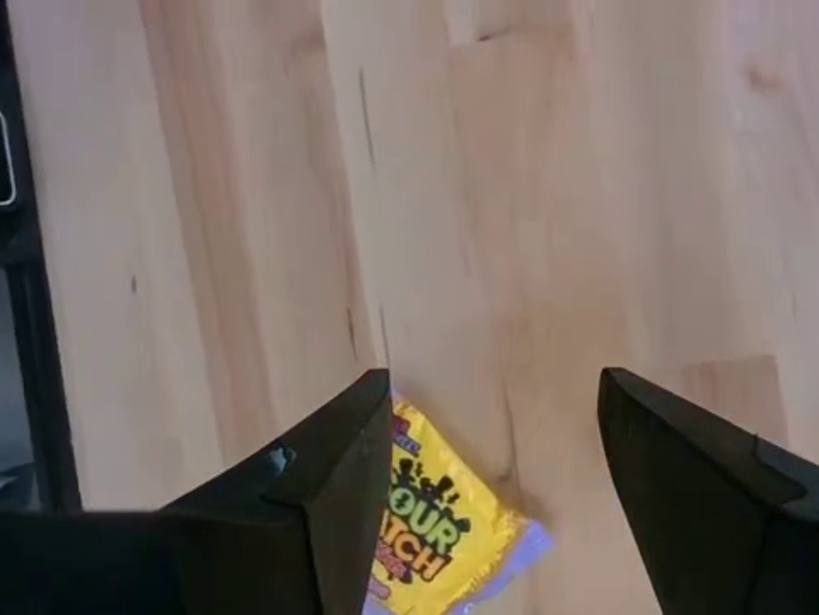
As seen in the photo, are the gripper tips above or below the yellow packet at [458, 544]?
above

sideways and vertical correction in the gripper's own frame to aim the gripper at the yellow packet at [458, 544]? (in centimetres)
left 1.0 / down 8.4

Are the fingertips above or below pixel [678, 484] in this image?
above

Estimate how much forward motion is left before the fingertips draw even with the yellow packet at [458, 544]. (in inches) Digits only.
1.9

